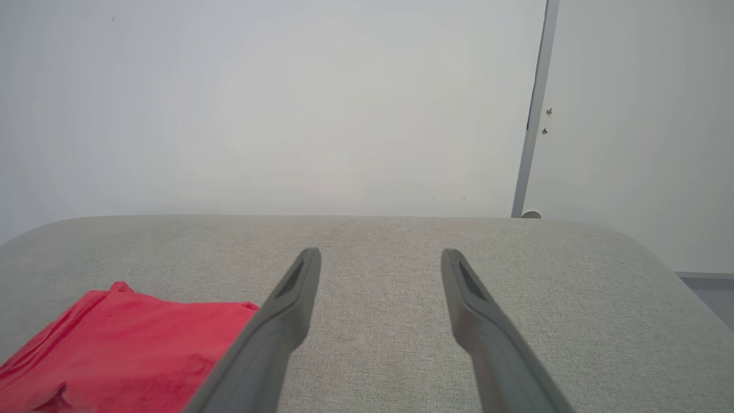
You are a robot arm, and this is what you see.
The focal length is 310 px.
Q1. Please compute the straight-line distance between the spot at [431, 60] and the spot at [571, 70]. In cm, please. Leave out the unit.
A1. 27.0

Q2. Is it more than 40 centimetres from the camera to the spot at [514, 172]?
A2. yes

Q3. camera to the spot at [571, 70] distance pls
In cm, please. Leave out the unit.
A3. 54.9

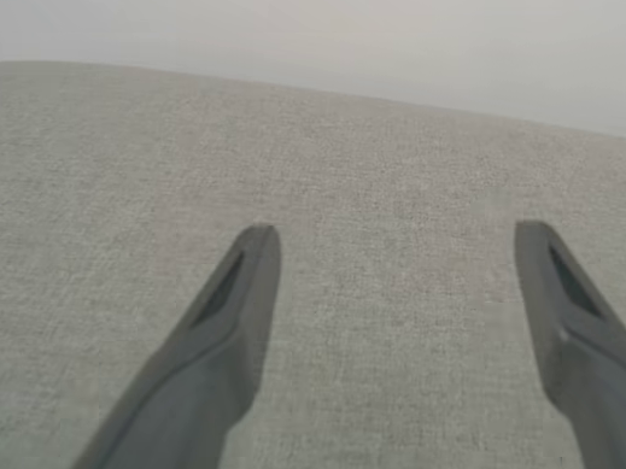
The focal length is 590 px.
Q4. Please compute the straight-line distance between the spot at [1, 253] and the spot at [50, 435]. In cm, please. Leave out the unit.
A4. 9.2

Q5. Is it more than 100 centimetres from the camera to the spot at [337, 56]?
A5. no

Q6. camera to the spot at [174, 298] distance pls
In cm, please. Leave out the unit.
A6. 24.2

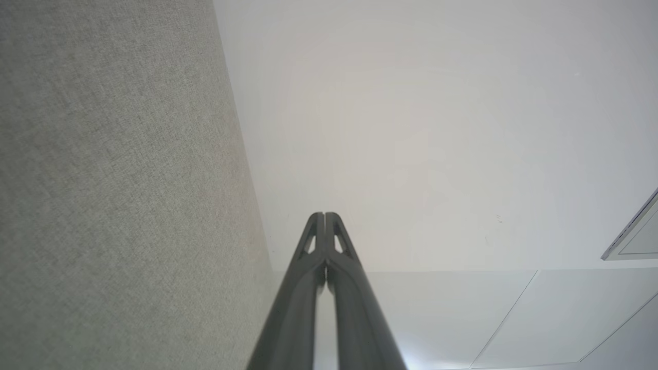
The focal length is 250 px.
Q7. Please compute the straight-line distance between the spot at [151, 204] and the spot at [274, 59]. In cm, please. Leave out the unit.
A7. 39.5

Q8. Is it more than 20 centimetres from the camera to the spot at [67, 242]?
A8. no

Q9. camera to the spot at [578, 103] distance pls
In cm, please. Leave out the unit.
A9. 46.3

